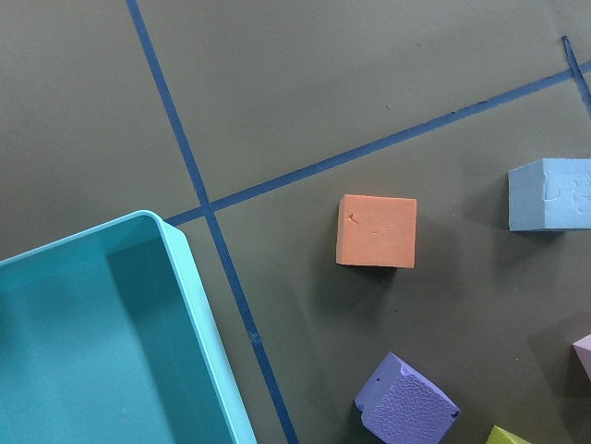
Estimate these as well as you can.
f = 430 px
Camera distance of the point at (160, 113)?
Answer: About 43.1 centimeters.
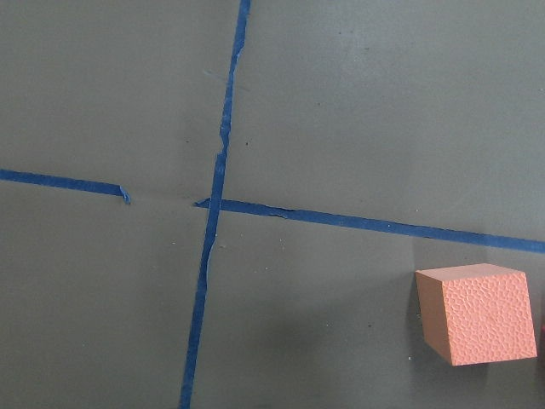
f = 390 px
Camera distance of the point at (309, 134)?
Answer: About 35.0 centimeters.
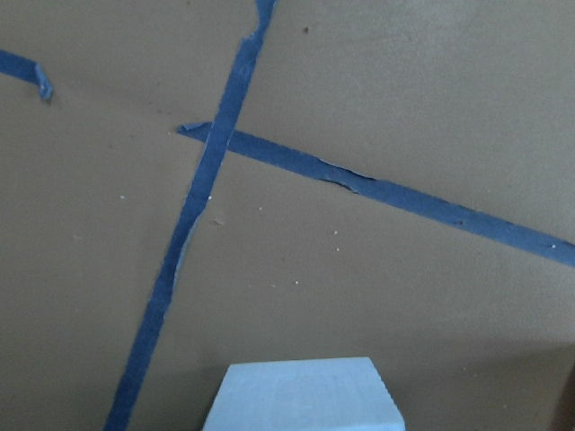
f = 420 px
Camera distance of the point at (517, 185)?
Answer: About 18.2 centimeters.
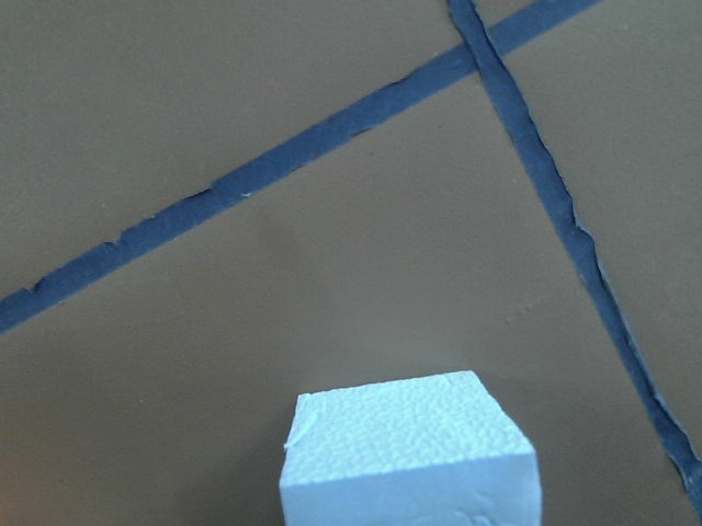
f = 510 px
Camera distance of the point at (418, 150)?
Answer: About 16.4 centimeters.
